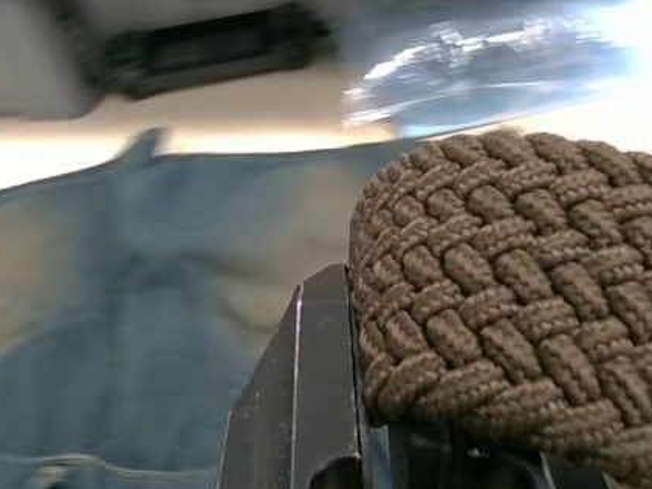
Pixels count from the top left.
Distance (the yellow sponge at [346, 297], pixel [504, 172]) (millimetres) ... Not in the image.
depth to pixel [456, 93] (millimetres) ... 484
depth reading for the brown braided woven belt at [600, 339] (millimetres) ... 58
